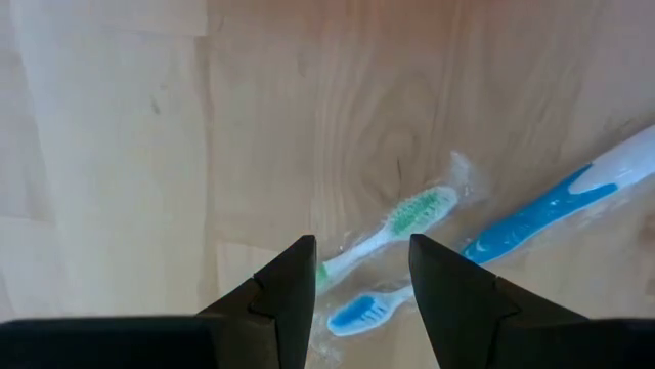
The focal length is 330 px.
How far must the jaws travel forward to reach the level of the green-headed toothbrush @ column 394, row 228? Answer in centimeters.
3.1 cm
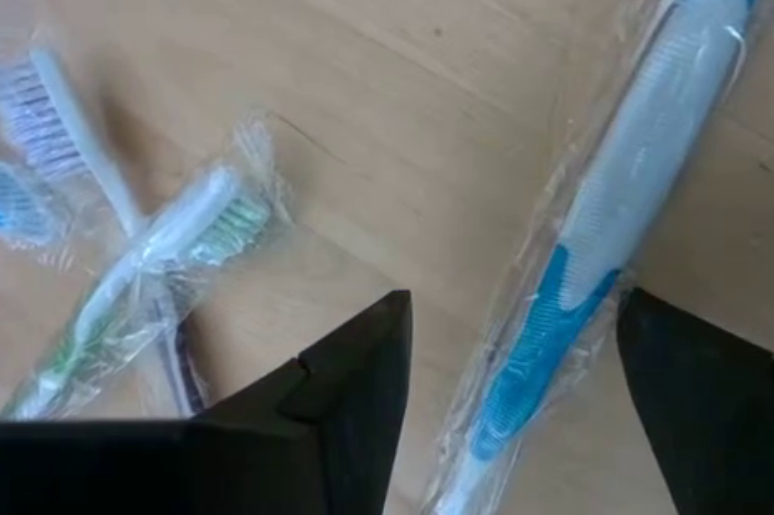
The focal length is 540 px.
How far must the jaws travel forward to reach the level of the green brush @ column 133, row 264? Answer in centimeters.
2.8 cm
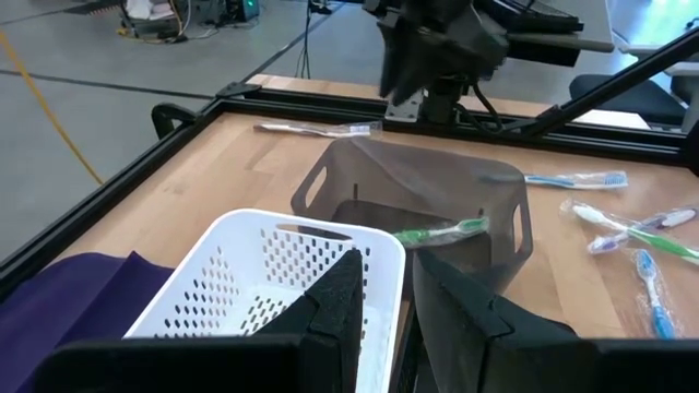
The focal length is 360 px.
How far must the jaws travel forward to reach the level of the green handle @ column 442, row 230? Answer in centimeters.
24.2 cm
